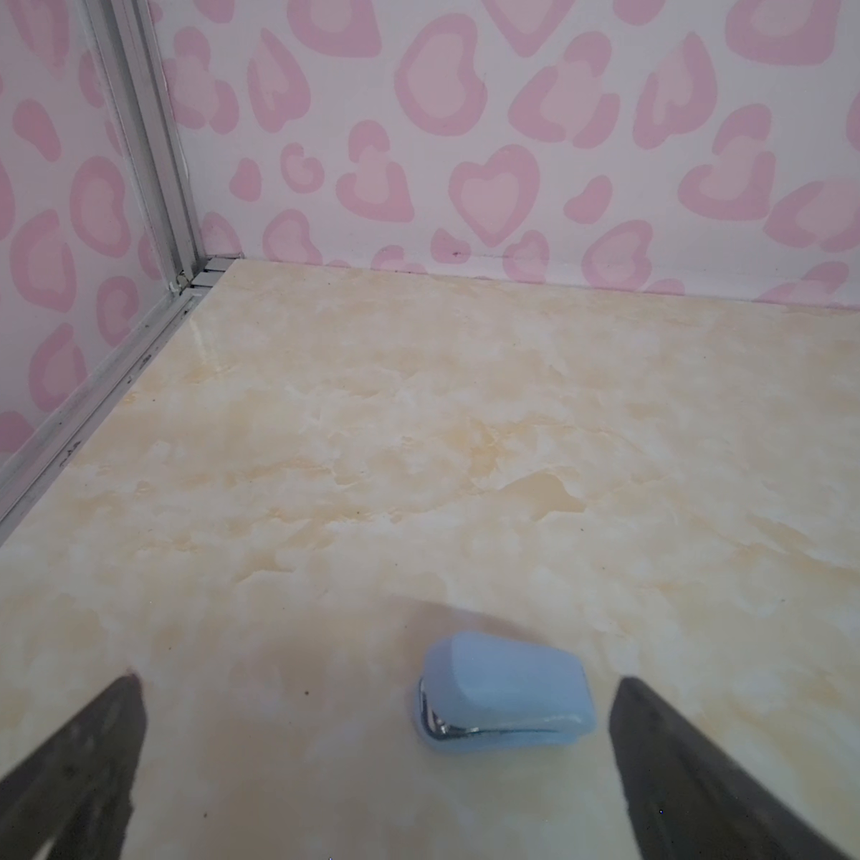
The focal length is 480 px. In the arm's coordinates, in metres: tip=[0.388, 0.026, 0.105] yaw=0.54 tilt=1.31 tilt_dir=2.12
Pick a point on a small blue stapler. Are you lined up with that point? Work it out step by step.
Small blue stapler: at (502, 691)
Going straight down, the gripper lands at: (369, 829)
Offset right in the picture ≈ 0.043 m
Offset up in the picture ≈ 0.027 m
Picture right, in the arm's axes = (cos(yaw), sin(yaw)) = (cos(0.54), sin(0.54)) = (0.858, 0.514)
Picture up, in the arm's axes = (-sin(yaw), cos(yaw)) = (-0.514, 0.858)
Move = offset right × picture right + offset up × picture up = 0.043 × (0.858, 0.514) + 0.027 × (-0.514, 0.858) = (0.023, 0.045) m
Goal = tip + move = (0.388, 0.026) + (0.023, 0.045) = (0.411, 0.071) m
Distance to move = √(0.023² + 0.045²) = 0.051 m
Lined up (within 0.02 m)? 0.051 ≥ 0.02, so no
